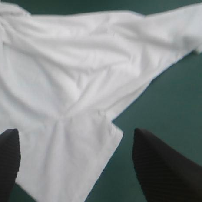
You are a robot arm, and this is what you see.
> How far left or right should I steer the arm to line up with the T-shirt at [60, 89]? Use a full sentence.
To be in line with the T-shirt at [60, 89], the fingertips should slide 26 millimeters to the left.
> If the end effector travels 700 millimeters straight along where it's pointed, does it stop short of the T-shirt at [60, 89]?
No.
